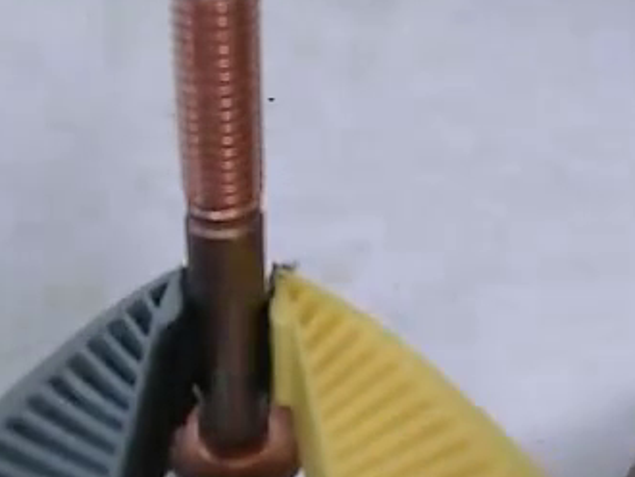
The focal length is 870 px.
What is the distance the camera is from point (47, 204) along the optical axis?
25.0 centimetres

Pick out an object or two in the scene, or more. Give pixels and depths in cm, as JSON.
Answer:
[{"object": "copper bolt", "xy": [222, 139], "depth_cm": 10.6}]

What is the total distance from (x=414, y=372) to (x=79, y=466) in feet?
0.135

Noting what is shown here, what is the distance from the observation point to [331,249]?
23.6 cm

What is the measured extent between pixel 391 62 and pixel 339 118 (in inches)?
0.78

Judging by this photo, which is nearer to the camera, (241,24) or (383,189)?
(241,24)

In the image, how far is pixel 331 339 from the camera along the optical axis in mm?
116

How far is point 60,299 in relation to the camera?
25.9 centimetres

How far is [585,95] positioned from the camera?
8.31 inches

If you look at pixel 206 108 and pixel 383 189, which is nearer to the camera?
pixel 206 108

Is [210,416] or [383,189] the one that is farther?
[383,189]

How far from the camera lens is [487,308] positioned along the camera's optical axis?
0.762ft

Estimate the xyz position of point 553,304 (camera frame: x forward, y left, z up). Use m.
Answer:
(0.229, -0.061, -0.017)

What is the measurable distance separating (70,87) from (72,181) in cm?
2.7

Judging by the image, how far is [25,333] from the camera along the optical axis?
0.265 m

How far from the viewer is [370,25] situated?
21.6 centimetres

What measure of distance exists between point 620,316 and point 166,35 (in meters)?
0.138

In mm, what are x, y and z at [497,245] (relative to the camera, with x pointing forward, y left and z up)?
(227, -46, -2)
